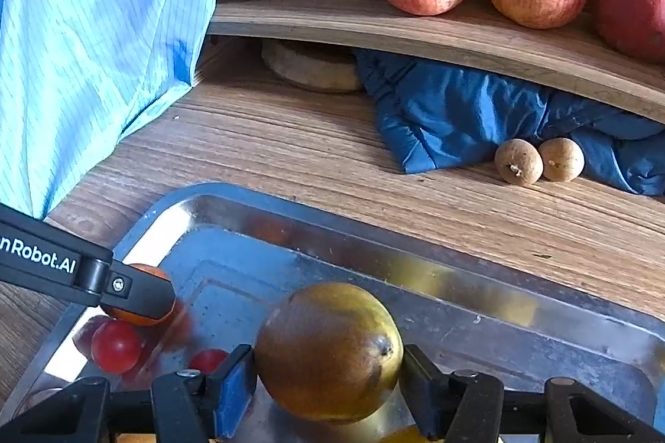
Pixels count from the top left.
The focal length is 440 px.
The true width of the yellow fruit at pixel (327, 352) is 0.04 m.
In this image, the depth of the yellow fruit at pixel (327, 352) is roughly 0.11 m.
